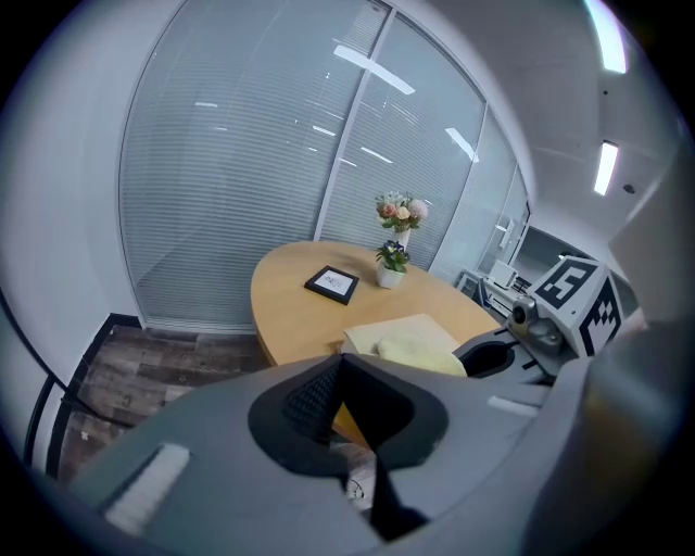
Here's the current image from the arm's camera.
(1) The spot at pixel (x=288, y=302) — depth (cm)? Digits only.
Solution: 31
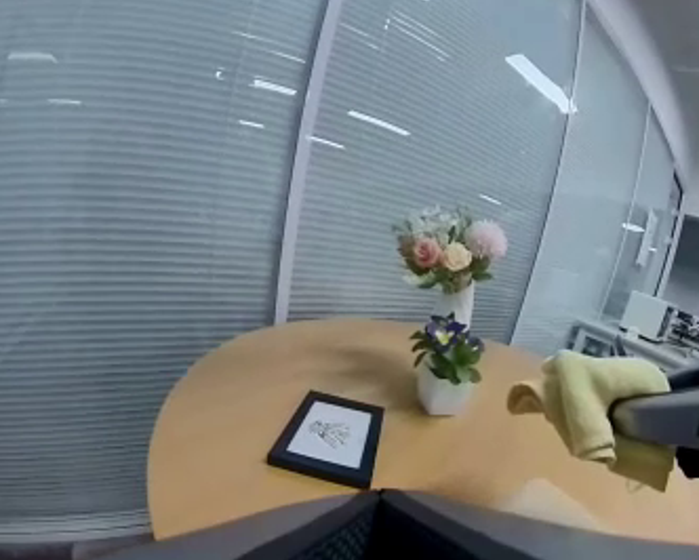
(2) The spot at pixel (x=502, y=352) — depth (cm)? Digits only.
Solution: 80
